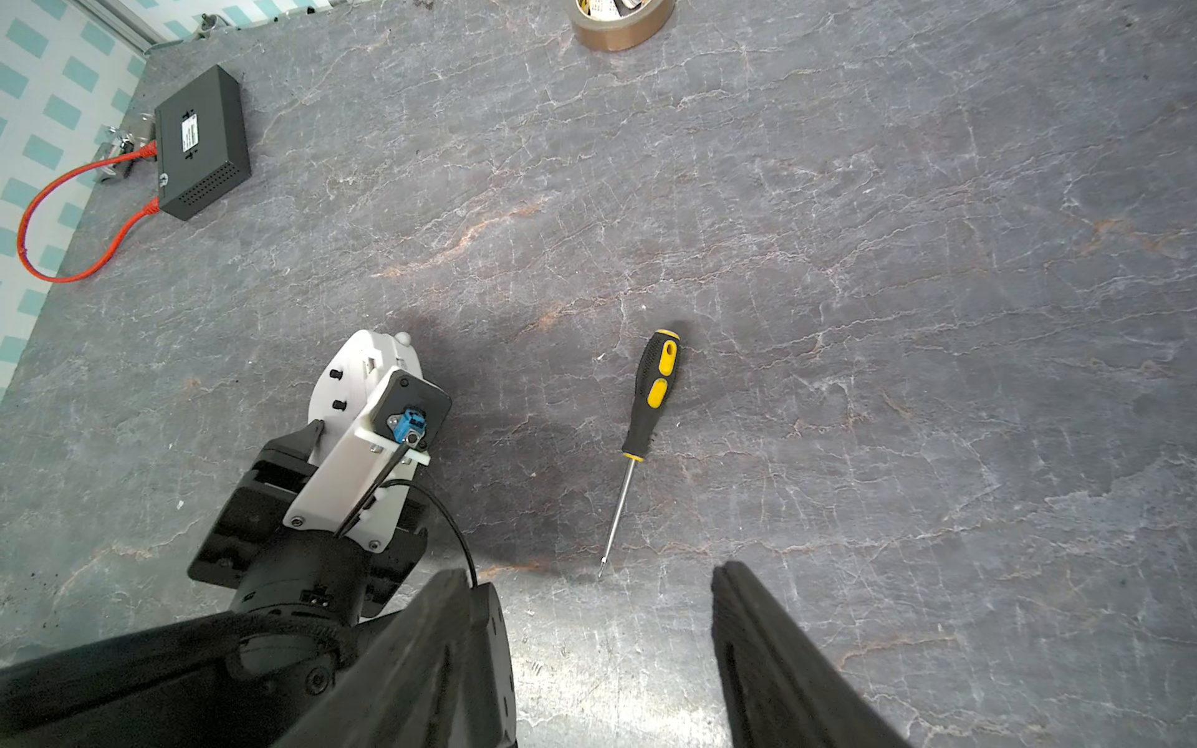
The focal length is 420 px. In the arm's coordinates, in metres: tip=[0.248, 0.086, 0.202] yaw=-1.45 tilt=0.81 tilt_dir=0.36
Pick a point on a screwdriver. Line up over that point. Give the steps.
Screwdriver: at (658, 362)
Where the gripper would land: (662, 541)
Gap right in the picture ≈ 0.004 m
Gap up in the picture ≈ 0.106 m
Picture right, in the arm's axes = (cos(yaw), sin(yaw)) = (cos(-1.45), sin(-1.45)) = (0.121, -0.993)
Picture up, in the arm's axes = (-sin(yaw), cos(yaw)) = (0.993, 0.121)
Move = gap right × picture right + gap up × picture up = 0.004 × (0.121, -0.993) + 0.106 × (0.993, 0.121) = (0.106, 0.009) m
Goal = tip + move = (0.248, 0.086) + (0.106, 0.009) = (0.354, 0.095) m
Distance to move = √(0.106² + 0.009²) = 0.106 m
Lined up to begin with (within 0.02 m)? 0.106 ≥ 0.02, so no
